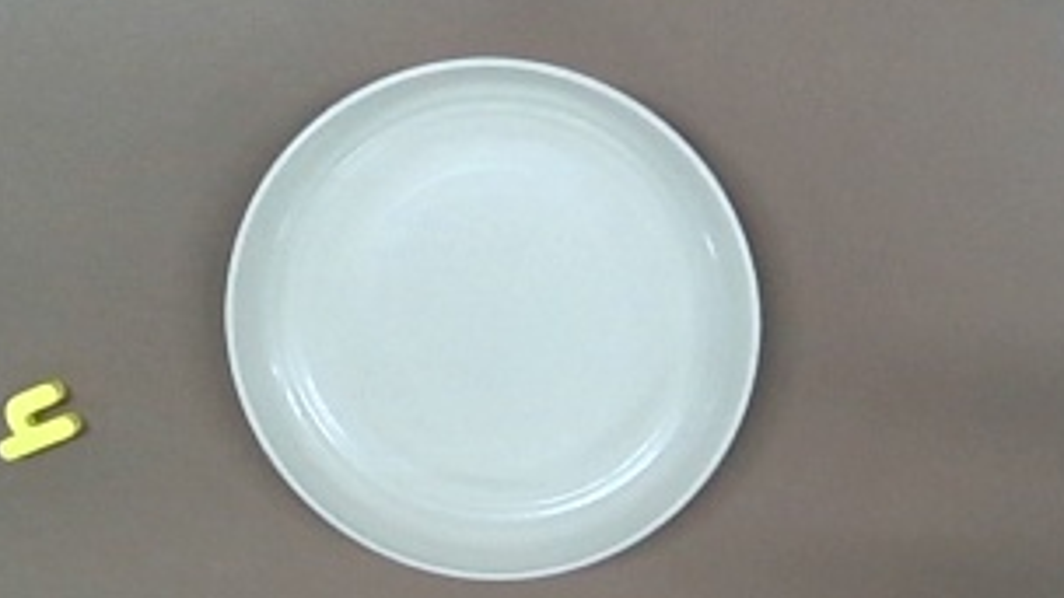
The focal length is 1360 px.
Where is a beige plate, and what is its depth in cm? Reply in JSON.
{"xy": [495, 312], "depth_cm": 52.2}
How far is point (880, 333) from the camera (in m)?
0.527
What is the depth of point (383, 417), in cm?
53.2
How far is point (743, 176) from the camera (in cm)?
51.4
